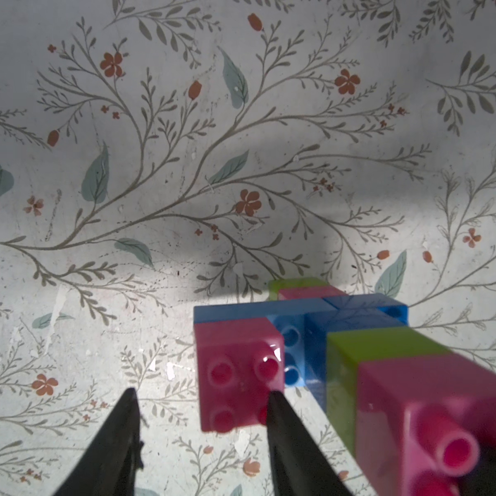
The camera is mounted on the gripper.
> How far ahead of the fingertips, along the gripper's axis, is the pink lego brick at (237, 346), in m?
0.009 m.
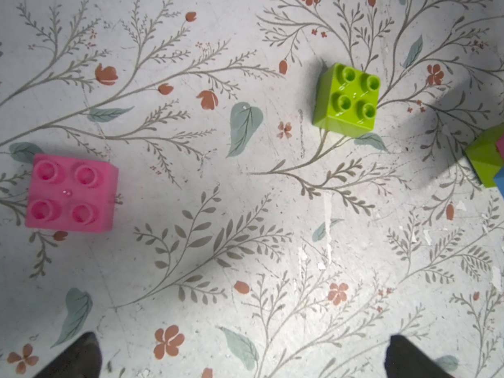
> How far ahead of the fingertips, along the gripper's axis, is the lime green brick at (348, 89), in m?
0.110 m.
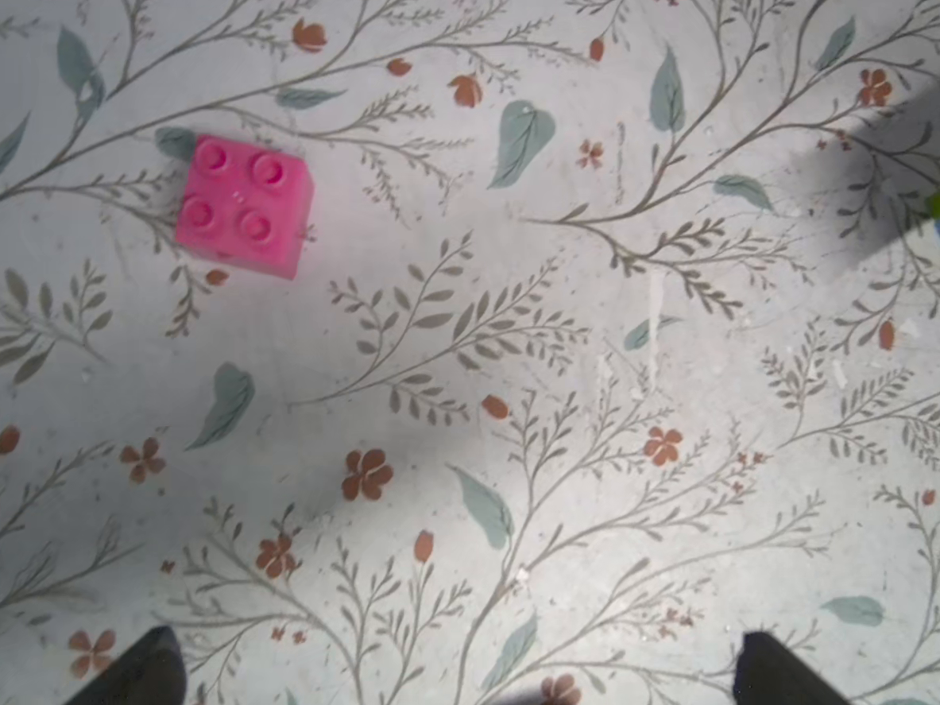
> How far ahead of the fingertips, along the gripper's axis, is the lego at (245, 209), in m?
0.097 m.
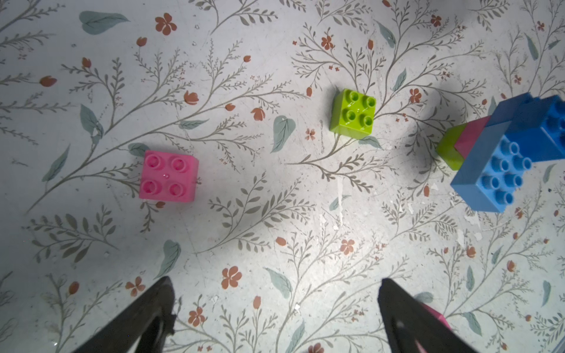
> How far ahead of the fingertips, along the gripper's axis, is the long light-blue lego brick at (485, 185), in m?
0.063 m.
